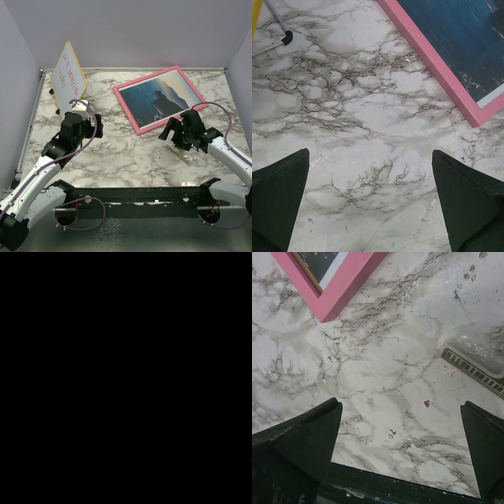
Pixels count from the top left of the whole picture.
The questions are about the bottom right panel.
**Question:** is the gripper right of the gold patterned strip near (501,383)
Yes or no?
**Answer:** No

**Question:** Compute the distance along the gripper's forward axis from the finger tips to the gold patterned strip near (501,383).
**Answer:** 1.3in

